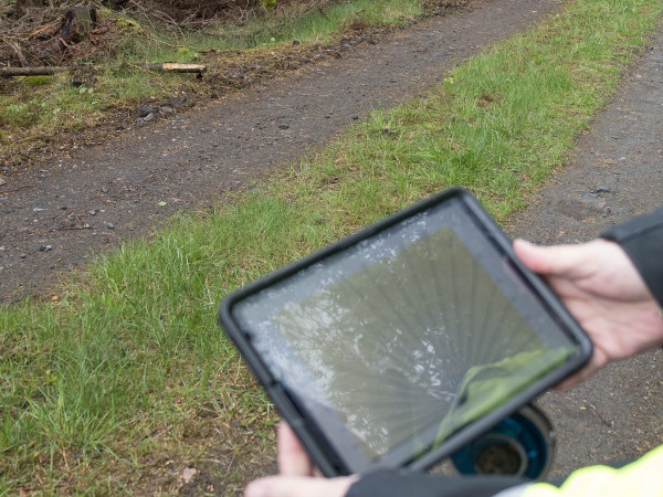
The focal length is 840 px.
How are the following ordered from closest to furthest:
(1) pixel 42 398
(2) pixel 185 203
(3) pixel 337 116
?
(1) pixel 42 398, (2) pixel 185 203, (3) pixel 337 116

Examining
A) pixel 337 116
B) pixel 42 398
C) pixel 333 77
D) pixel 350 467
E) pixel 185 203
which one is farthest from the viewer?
pixel 333 77

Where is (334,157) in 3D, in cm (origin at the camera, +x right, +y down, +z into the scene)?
(2, -59, 543)

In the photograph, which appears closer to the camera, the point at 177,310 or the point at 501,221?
the point at 177,310

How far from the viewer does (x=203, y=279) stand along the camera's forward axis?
3.62 metres

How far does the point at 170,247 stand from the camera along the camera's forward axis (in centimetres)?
386

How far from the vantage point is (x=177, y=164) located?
5.72 metres

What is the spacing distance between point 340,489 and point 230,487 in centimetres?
173

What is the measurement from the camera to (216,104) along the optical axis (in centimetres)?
715

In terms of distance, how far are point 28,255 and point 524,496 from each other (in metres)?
3.88

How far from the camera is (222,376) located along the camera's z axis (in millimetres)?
3104

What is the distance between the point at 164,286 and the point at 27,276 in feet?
3.12

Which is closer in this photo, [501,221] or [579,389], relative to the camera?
[579,389]

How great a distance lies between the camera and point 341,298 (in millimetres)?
1493

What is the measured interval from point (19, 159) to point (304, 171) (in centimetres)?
208

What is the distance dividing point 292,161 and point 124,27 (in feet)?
14.3

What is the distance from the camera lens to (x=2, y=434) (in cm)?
275

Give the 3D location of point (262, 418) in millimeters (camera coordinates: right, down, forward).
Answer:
(-243, 597, 2954)

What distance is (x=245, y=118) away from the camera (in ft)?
22.0

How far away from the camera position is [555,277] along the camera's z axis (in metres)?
1.53

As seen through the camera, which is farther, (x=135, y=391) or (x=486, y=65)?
(x=486, y=65)

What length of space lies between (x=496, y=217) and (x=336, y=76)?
12.6 ft

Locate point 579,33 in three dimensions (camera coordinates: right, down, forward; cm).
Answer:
(266, -230, 890)
